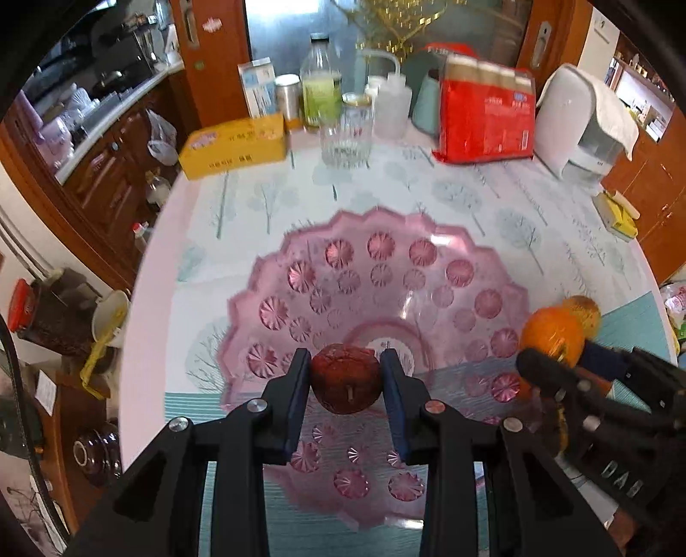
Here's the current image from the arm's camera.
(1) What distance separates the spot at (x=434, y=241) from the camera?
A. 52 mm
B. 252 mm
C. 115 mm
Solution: B
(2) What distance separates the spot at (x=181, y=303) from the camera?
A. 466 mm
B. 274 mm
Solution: B
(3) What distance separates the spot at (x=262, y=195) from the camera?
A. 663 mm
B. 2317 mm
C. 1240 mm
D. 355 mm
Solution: D
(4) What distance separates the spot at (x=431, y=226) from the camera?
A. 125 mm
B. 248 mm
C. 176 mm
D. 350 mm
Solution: B
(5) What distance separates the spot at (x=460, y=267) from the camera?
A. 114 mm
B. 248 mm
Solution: B
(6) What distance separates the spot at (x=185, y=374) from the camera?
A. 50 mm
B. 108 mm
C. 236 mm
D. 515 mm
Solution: C
